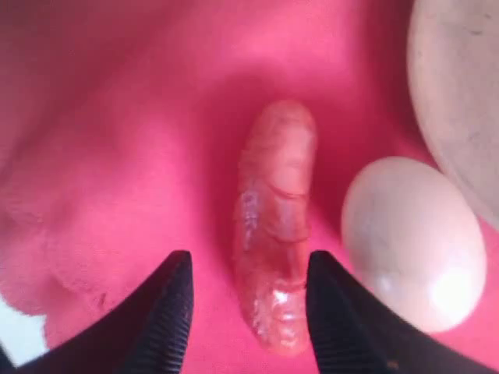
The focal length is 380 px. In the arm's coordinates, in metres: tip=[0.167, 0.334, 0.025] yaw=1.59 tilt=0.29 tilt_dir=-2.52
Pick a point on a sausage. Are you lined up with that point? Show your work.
Sausage: at (274, 195)
Spot straight below the gripper: (259, 260)
Offset right in the image ≈ 0.004 m
Offset up in the image ≈ 0.023 m
Image right, in the arm's axes = (cos(yaw), sin(yaw)) = (cos(1.59), sin(1.59)) = (-0.019, 1.000)
Image up, in the arm's axes = (-sin(yaw), cos(yaw)) = (-1.000, -0.019)
Move = offset right × image right + offset up × image up = 0.004 × (-0.019, 1.000) + 0.023 × (-1.000, -0.019) = (-0.023, 0.004) m
Goal = tip + move = (0.167, 0.334) + (-0.023, 0.004) = (0.144, 0.338) m
Distance to move = √((-0.023)² + 0.004²) = 0.023 m
Lined up (within 0.02 m)? 0.023 ≥ 0.02, so no
